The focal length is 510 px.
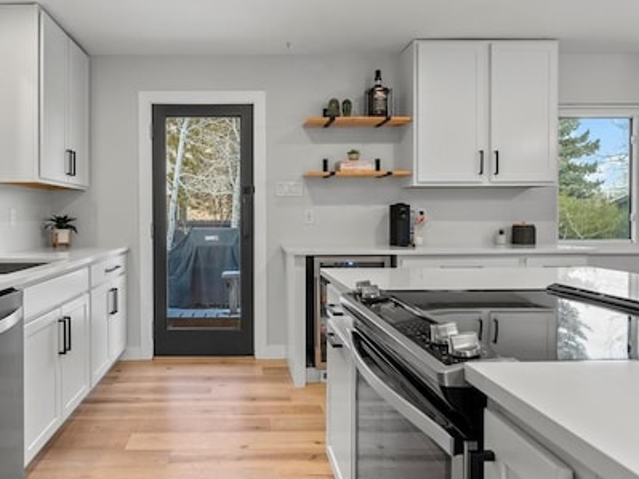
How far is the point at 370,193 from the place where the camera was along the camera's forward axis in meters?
4.09

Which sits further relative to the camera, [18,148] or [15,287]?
[18,148]

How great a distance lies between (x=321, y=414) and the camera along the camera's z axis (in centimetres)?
296

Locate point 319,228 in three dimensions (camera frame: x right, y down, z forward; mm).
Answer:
(-19, -90, 4035)

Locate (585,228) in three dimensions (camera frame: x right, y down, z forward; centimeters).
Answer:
(209, -10, 445)

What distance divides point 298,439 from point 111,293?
1593 millimetres

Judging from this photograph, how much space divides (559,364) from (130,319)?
11.5 ft

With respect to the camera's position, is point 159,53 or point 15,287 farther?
point 159,53

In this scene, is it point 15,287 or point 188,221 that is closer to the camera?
point 15,287

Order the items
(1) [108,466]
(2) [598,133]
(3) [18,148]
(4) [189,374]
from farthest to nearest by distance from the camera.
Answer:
(2) [598,133] > (4) [189,374] > (3) [18,148] > (1) [108,466]

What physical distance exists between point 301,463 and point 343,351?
88 cm

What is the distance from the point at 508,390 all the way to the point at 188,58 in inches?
147

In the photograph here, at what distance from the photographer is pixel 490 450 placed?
79 centimetres

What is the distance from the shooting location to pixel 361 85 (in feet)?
13.2

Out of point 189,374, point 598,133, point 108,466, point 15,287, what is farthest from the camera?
point 598,133

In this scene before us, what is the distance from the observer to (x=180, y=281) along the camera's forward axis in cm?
390

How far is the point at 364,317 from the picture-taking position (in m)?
1.36

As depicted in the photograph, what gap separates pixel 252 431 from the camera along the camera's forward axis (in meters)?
2.65

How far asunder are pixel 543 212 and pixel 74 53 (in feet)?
12.2

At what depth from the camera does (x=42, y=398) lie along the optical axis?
212cm

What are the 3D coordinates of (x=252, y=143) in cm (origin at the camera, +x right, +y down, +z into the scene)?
(-54, -75, 392)

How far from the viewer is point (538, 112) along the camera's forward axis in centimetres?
385

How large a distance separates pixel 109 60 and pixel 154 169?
0.91m
